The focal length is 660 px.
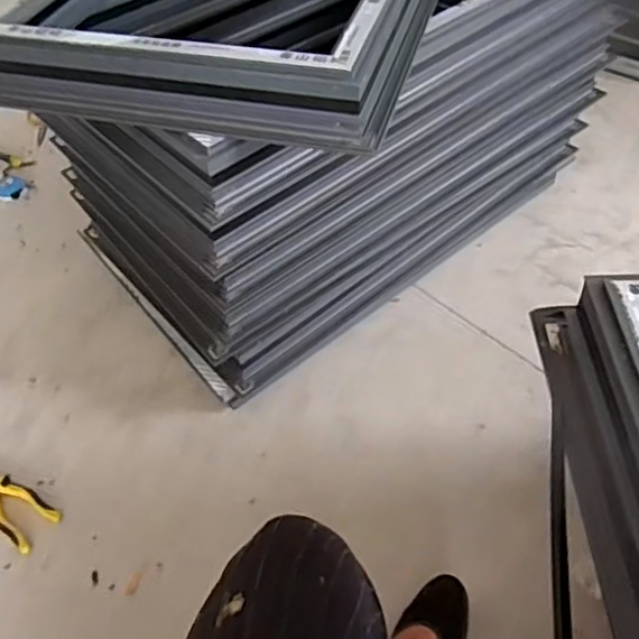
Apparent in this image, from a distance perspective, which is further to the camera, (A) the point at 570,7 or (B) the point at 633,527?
(A) the point at 570,7

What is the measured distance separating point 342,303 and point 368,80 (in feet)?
1.80

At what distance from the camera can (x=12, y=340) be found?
4.220ft

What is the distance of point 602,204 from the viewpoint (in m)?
1.41

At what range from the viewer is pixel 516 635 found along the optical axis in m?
0.92

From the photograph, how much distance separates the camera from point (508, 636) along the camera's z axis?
0.92 metres

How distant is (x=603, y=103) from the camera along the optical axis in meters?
1.69

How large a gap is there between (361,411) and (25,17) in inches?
30.38

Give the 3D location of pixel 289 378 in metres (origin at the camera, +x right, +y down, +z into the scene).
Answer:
(-0.051, 0.100, 1.177)

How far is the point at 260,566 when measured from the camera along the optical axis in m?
0.47

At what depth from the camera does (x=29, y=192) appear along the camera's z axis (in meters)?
1.56

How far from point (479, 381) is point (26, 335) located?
85.2cm

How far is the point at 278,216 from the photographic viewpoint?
34.24 inches

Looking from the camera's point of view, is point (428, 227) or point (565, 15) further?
point (428, 227)

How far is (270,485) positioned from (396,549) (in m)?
0.21

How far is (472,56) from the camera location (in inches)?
37.28

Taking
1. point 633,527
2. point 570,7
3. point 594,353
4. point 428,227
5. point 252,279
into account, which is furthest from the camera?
point 428,227

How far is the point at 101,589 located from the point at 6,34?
29.73 inches

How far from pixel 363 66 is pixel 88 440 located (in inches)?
31.18

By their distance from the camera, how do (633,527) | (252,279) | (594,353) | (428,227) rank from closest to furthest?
(633,527), (594,353), (252,279), (428,227)

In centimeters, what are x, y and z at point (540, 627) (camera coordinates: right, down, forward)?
(28.9, 39.6, 91.1)

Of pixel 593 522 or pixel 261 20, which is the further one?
pixel 261 20

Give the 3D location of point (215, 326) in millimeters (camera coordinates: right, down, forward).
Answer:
(-146, 8, 944)
